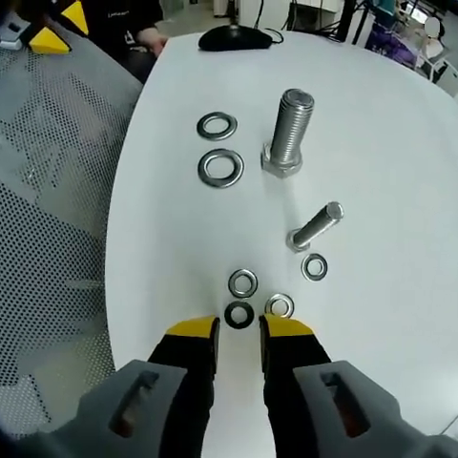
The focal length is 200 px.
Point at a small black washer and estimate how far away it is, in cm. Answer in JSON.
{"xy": [239, 314], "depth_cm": 12.3}
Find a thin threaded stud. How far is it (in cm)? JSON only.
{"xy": [314, 227], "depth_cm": 9.4}
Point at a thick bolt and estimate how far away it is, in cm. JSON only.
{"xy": [287, 132], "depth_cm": 10.8}
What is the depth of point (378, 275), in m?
0.124
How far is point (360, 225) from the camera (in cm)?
13.5
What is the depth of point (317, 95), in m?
0.175
